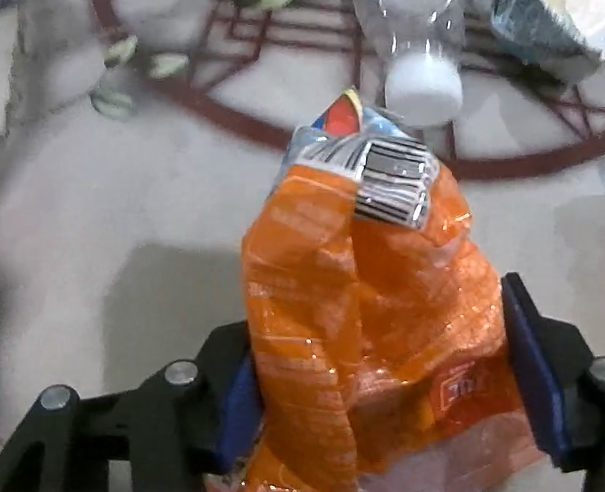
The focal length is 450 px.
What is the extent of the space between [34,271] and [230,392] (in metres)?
0.117

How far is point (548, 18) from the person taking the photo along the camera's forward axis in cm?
15.5

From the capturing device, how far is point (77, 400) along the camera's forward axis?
0.260 ft

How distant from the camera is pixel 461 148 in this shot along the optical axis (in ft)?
0.599

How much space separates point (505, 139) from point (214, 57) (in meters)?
0.141

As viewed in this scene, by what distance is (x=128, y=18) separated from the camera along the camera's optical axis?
8.19 inches

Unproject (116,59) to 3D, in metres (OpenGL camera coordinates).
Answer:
(-0.095, 0.085, -0.196)

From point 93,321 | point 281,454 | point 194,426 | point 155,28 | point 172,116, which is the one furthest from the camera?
point 155,28

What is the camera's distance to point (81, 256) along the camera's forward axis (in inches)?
6.28

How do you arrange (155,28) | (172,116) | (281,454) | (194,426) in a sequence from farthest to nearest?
(155,28) → (172,116) → (281,454) → (194,426)

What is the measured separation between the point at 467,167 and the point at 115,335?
0.502 feet

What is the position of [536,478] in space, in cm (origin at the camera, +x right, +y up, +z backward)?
(7.5, -8.6, -13.0)

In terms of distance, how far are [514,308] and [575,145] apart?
135 millimetres

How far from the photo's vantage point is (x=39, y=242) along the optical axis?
161 millimetres

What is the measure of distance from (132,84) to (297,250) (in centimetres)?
14.8

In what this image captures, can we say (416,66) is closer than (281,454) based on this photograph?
No

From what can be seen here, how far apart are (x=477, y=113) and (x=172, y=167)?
0.449 ft

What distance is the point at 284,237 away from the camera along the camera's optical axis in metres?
0.090

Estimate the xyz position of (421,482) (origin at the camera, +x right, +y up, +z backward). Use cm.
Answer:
(2.9, -6.7, -11.1)

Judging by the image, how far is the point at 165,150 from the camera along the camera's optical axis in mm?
178

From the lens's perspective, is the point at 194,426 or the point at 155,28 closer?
the point at 194,426

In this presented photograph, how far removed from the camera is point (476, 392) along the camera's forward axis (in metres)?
0.103

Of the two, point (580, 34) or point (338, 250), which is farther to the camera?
point (580, 34)
